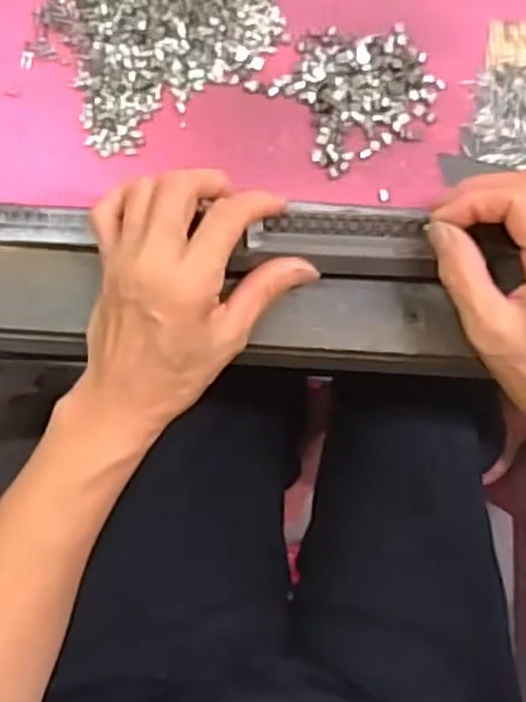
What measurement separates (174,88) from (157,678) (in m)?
0.372

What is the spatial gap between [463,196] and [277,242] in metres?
0.096

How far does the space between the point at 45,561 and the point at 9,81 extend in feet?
0.840

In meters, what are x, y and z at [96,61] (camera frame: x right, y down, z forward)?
(-0.093, -0.162, 0.405)

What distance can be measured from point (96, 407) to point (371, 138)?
20.7 centimetres

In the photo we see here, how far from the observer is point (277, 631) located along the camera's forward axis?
0.558m

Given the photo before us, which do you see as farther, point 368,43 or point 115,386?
point 368,43

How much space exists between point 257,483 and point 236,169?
271 millimetres

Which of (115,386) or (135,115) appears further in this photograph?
(135,115)

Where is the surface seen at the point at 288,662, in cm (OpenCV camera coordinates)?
(1.6, 20.7, 52.2)

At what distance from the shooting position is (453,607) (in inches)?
21.26

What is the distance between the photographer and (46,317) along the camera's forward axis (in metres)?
0.413

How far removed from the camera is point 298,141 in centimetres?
41.0

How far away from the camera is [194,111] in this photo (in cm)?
41.0

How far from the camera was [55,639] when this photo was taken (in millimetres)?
375

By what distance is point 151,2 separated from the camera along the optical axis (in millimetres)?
403

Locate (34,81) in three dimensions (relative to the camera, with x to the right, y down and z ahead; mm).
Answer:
(-128, -151, 404)

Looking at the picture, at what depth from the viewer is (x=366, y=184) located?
1.343ft

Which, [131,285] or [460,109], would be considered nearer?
[131,285]

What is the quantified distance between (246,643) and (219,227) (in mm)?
311

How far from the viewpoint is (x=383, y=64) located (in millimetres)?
411
